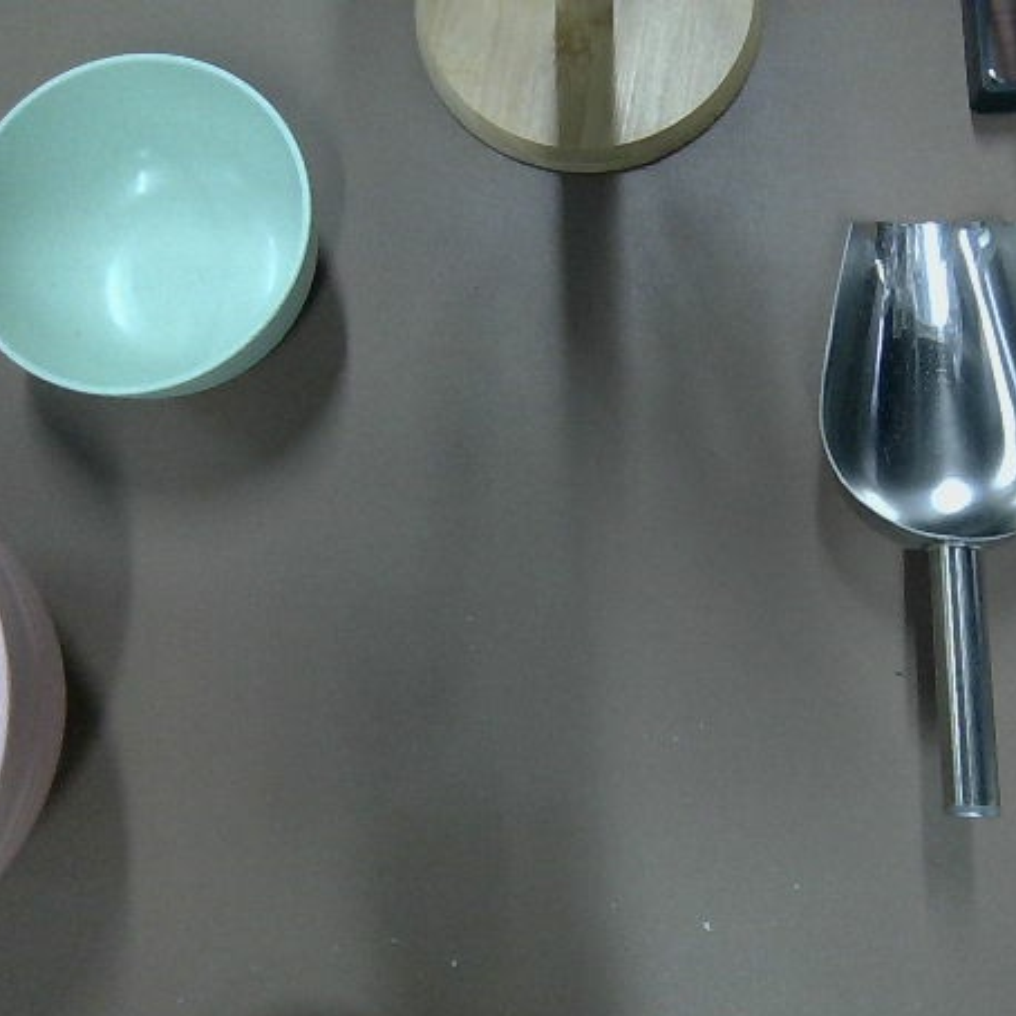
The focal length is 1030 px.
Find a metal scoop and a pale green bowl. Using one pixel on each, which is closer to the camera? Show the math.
Metal scoop: at (952, 412), depth ~ 39.2 cm
Pale green bowl: at (137, 222), depth ~ 43.4 cm
Depths: 39.2 < 43.4
Closer to the camera: metal scoop
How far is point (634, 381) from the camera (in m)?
0.428
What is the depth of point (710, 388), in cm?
42.6
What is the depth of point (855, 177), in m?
0.439
